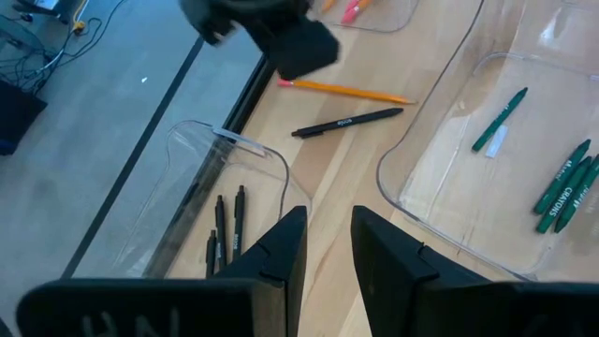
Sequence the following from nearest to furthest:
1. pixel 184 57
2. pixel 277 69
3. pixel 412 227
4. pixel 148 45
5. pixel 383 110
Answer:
pixel 277 69 < pixel 412 227 < pixel 383 110 < pixel 184 57 < pixel 148 45

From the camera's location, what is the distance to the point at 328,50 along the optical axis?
0.283 meters

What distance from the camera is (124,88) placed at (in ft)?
6.361

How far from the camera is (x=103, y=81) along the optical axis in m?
2.039

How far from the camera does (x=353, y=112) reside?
400 mm

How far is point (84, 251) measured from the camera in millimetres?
1594

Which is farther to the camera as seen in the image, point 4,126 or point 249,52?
point 4,126

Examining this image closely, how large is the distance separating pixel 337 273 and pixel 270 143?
0.196m

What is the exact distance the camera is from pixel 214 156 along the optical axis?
0.436 metres

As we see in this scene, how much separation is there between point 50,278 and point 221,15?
1.988 meters

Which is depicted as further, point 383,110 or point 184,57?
point 184,57

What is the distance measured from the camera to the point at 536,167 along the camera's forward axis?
30.8cm

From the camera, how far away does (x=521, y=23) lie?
36.2 cm

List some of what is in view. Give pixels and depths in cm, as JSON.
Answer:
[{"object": "pen bin", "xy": [201, 200], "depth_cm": 43.1}]

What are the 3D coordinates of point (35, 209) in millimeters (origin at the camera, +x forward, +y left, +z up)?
(1840, 1640, -227)

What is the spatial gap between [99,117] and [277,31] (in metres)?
2.087

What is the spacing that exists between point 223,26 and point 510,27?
0.341 m

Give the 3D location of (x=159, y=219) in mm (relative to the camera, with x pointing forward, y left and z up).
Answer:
(431, 204, -68)
